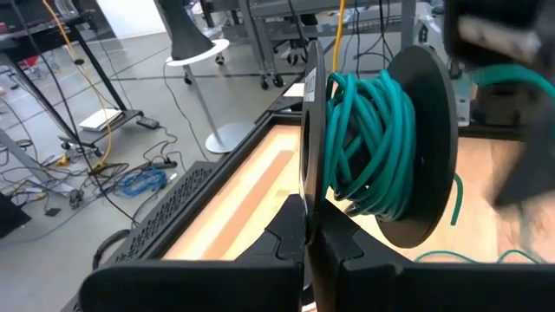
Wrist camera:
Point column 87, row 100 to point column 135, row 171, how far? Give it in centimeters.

177.9 cm

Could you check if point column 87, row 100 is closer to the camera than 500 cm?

Yes

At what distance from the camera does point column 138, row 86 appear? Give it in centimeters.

351.2 cm

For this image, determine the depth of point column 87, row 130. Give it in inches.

94.4 in

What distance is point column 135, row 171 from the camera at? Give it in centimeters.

194.0 cm

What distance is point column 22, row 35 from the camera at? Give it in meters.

1.811 m

